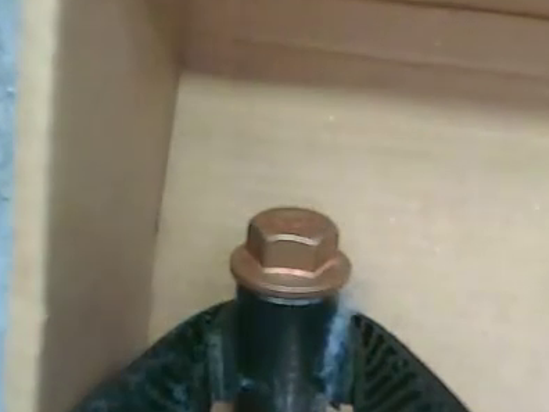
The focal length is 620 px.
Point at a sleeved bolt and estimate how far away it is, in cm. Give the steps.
Pixel: (290, 253)
Edge pixels: (232, 253), (344, 253)
Size in pixels = 344 - 232 = 112 px
Physical size ~ 2.0 cm
Distance from the camera = focal length * physical size / size in pixels = 620 * 2.0 / 112 = 11.1 cm
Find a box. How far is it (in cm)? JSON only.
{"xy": [94, 149], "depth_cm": 8.9}
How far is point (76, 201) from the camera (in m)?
0.09
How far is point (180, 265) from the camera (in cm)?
13.2
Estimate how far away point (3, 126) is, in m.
0.13
